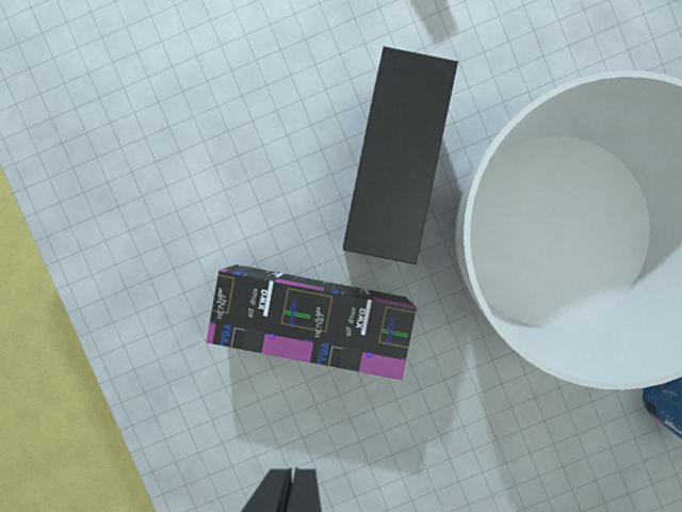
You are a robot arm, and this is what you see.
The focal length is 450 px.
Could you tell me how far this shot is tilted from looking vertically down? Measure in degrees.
roughly 3 degrees
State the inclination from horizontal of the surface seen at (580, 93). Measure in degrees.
roughly 82 degrees
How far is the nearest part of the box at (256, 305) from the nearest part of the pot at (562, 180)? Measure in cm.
roughly 4 cm
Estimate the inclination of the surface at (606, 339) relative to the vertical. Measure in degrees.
roughly 12 degrees
